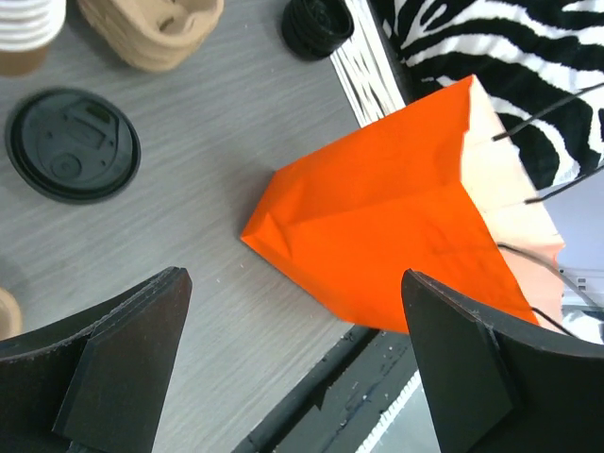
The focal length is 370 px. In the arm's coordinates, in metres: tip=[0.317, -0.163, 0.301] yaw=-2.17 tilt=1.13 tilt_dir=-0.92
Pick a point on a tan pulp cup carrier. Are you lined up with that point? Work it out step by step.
Tan pulp cup carrier: at (154, 33)
Going straight down, the gripper lands at: (141, 280)
Offset right in the picture: about -0.025 m, after correcting for the viewing angle (in raw pixels, the point is right of the landing spot)
Offset up in the picture: about 0.208 m
Picture right, in the arm's axes = (cos(yaw), sin(yaw)) = (cos(-2.17), sin(-2.17)) = (-0.564, -0.826)
Picture up, in the arm's axes = (-sin(yaw), cos(yaw)) = (0.826, -0.564)
Move = offset right * picture right + offset up * picture up = -0.025 * (-0.564, -0.826) + 0.208 * (0.826, -0.564) = (0.186, -0.097) m
Goal = tip + move = (0.317, -0.163) + (0.186, -0.097) = (0.503, -0.260) m
Distance to move = sqrt(0.186^2 + (-0.097)^2) = 0.210 m
Lined up (within 0.02 m)? 0.210 >= 0.02, so no
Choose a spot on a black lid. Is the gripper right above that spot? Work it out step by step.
Black lid: at (72, 143)
Going straight down, the gripper lands at: (141, 280)
Offset right in the picture: about -0.076 m
Offset up in the picture: about 0.097 m
Picture right, in the arm's axes = (cos(yaw), sin(yaw)) = (cos(-2.17), sin(-2.17)) = (-0.564, -0.826)
Picture up, in the arm's axes = (-sin(yaw), cos(yaw)) = (0.826, -0.564)
Move = offset right * picture right + offset up * picture up = -0.076 * (-0.564, -0.826) + 0.097 * (0.826, -0.564) = (0.123, 0.008) m
Goal = tip + move = (0.317, -0.163) + (0.123, 0.008) = (0.440, -0.155) m
Distance to move = sqrt(0.123^2 + 0.008^2) = 0.123 m
Lined up (within 0.02 m)? 0.123 >= 0.02, so no
